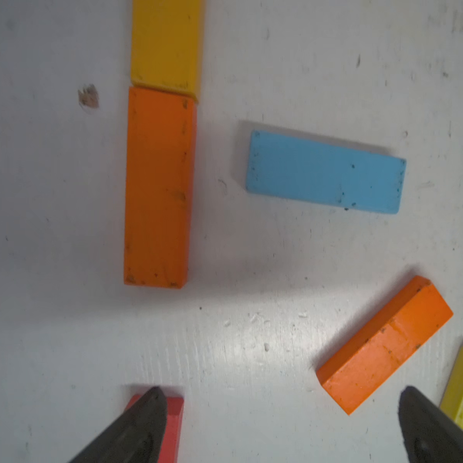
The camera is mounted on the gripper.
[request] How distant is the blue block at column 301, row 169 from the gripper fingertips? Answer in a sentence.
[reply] Measured at the fingertips, my distance to the blue block at column 301, row 169 is 9.9 cm.
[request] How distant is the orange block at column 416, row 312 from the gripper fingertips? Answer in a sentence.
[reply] Measured at the fingertips, my distance to the orange block at column 416, row 312 is 10.8 cm.
